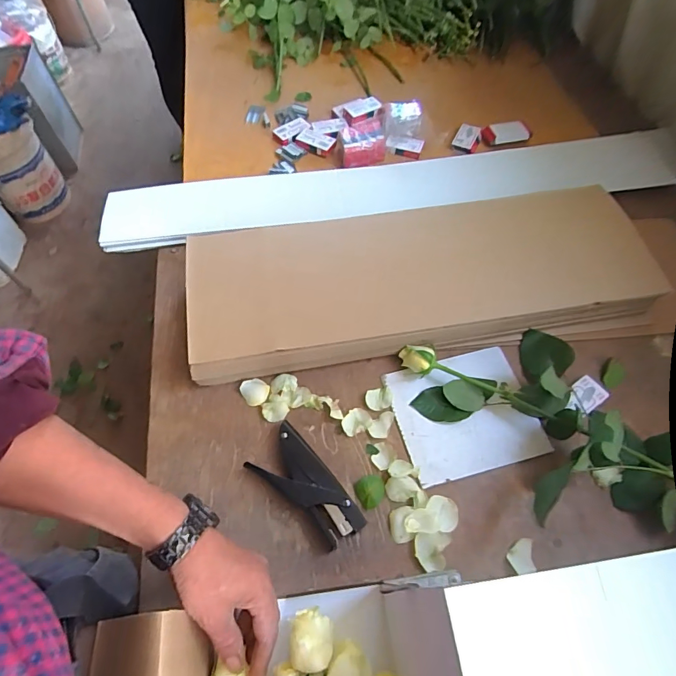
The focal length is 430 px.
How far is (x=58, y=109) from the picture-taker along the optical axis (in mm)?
1657

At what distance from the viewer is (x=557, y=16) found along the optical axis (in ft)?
3.302

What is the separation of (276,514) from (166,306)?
13.75 inches

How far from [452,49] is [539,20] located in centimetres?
20.9

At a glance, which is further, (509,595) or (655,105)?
(655,105)

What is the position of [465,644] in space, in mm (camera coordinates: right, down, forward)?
(77, 185, 254)

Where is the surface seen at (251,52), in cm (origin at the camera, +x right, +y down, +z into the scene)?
(-19.6, -64.1, 96.4)

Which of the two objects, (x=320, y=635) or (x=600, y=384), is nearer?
(x=320, y=635)

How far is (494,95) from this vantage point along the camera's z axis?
962 millimetres

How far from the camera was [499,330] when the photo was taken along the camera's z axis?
58.6 cm

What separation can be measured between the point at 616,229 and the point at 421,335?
338 millimetres

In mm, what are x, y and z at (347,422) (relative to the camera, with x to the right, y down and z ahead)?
(12, 108, 540)

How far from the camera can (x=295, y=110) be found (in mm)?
856

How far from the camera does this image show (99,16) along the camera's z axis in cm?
213.2

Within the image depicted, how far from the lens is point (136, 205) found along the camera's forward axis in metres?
0.743

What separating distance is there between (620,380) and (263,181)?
0.633m

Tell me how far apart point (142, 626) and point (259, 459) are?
0.237m

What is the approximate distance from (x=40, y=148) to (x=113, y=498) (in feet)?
5.509

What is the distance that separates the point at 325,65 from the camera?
960 millimetres

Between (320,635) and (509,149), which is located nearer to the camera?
(320,635)

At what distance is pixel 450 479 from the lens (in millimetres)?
510

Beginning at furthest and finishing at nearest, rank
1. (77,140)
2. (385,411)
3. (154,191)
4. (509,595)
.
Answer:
1. (77,140)
2. (154,191)
3. (385,411)
4. (509,595)

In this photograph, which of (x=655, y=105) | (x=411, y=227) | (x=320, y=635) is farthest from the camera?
(x=655, y=105)
